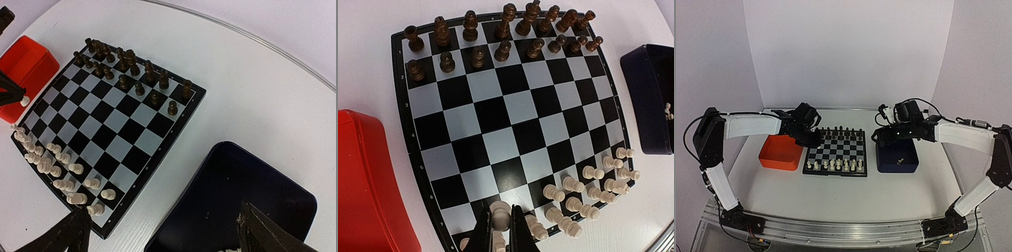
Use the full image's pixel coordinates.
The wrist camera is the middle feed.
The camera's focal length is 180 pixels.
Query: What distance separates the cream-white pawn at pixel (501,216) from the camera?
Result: approx. 0.089 m
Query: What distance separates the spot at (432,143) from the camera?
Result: approx. 0.167 m
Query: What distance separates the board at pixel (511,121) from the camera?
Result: approx. 0.184 m
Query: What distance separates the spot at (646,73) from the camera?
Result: approx. 0.201 m
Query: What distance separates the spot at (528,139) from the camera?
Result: approx. 0.186 m
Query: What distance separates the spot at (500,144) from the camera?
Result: approx. 0.180 m
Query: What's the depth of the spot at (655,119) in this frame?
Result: approx. 0.205 m
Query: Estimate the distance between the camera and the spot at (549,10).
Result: approx. 0.173 m
